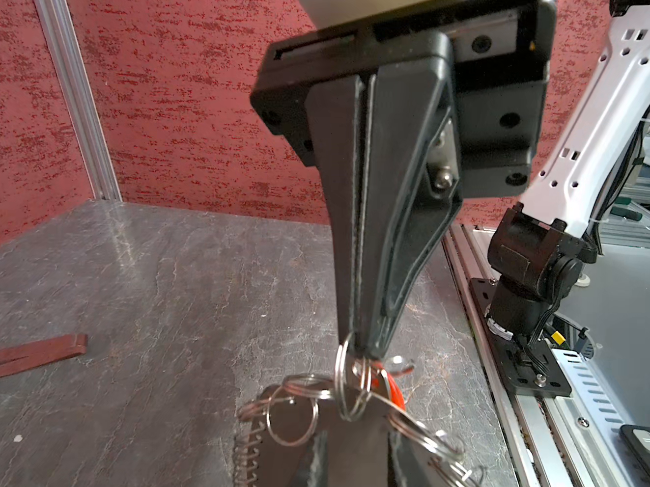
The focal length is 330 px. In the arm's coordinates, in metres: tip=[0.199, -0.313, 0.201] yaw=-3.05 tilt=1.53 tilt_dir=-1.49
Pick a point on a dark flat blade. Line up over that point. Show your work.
Dark flat blade: pixel (7, 357)
Spot straight below the gripper: (355, 450)
Offset right in the picture ≈ -0.341 m
Offset up in the picture ≈ 0.195 m
Picture right, in the arm's axes = (cos(yaw), sin(yaw)) = (cos(-3.05), sin(-3.05)) = (-0.996, -0.091)
Picture up, in the arm's axes = (-sin(yaw), cos(yaw)) = (0.091, -0.996)
Move = offset right * picture right + offset up * picture up = -0.341 * (-0.996, -0.091) + 0.195 * (0.091, -0.996) = (0.357, -0.163) m
Target = tip + move = (0.199, -0.313) + (0.357, -0.163) = (0.556, -0.476) m
Distance to move = sqrt(0.357^2 + (-0.163)^2) = 0.392 m
Already lined up (within 0.02 m)? 0.392 >= 0.02, so no
